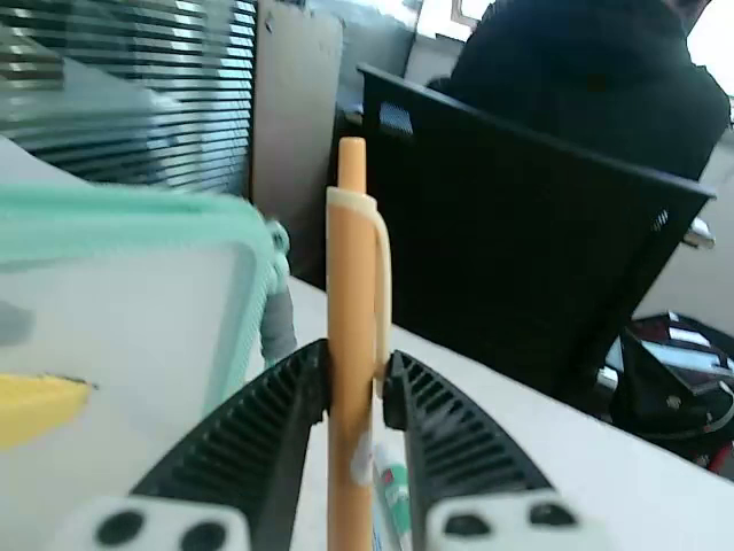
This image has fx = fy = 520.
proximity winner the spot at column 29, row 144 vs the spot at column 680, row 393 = The spot at column 29, row 144.
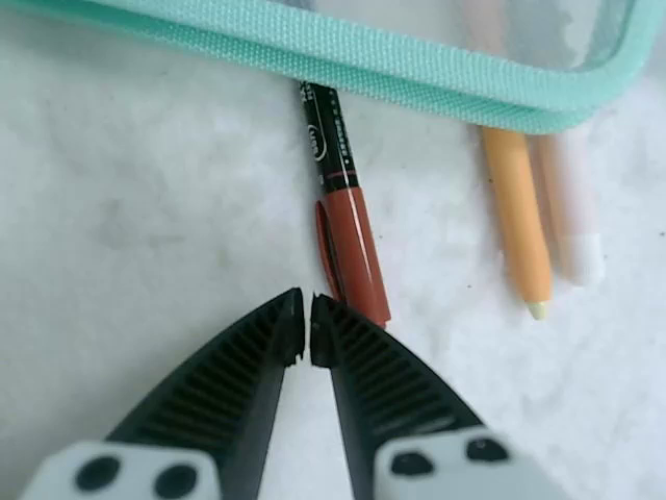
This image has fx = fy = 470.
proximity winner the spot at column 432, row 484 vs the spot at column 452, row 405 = The spot at column 432, row 484.
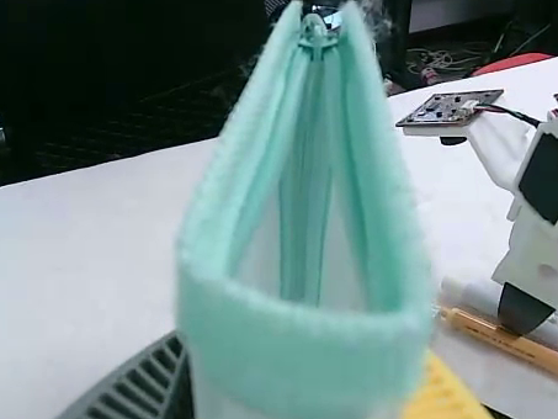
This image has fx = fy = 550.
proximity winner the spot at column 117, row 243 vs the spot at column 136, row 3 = The spot at column 117, row 243.
